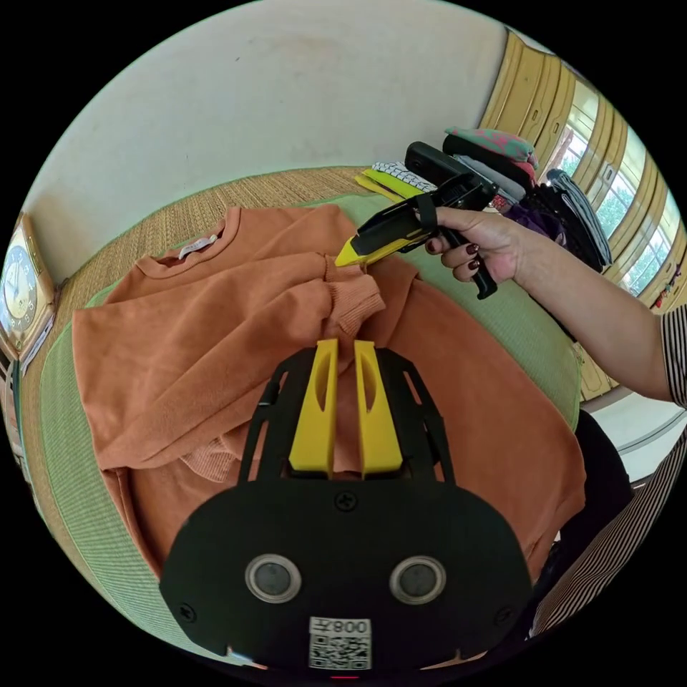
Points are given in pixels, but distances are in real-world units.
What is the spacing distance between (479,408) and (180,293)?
17.11 inches

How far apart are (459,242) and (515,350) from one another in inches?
9.93

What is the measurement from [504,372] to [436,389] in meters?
0.129

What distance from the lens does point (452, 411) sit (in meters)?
0.216

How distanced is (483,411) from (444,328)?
0.413 feet

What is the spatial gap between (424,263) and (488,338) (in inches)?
6.97

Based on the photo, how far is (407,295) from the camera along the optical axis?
0.921 feet

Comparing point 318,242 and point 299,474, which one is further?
point 318,242

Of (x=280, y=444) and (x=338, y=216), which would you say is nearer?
(x=280, y=444)

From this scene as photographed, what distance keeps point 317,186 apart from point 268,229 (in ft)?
0.946

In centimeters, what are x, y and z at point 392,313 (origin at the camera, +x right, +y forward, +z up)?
(6.0, 24.8, 4.6)

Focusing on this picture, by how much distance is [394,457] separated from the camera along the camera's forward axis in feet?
0.210

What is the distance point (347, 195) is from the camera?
0.446m

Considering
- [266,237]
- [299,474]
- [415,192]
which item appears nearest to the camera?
[299,474]

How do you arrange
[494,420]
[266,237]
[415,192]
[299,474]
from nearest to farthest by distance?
1. [299,474]
2. [494,420]
3. [266,237]
4. [415,192]

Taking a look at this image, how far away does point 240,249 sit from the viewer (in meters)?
0.282

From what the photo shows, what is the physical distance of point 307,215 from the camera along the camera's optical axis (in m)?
0.308

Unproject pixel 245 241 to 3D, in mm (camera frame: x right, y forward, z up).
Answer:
(-172, 290, 185)

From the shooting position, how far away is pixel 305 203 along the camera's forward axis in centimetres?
39.3

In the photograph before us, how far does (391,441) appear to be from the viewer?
6.9 cm

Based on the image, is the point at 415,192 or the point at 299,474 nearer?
the point at 299,474

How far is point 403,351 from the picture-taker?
0.799 ft

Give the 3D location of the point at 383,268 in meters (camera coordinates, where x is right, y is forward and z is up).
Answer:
(0.055, 0.278, 0.118)
